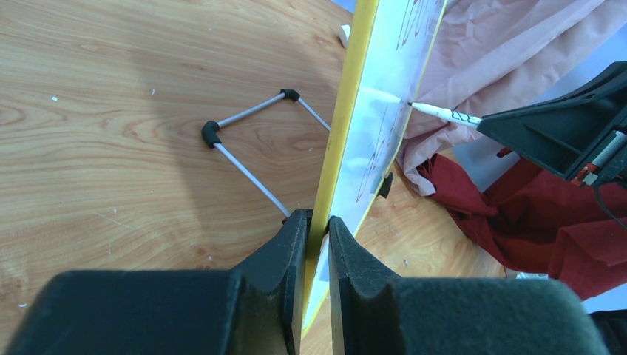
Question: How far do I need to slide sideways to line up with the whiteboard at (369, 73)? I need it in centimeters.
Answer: 1.8 cm to the right.

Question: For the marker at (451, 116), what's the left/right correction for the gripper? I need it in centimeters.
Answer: 12.0 cm to the right.

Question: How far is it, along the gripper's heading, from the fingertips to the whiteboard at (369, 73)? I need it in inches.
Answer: 0.8 in.

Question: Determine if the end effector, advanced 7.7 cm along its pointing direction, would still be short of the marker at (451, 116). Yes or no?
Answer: Yes.

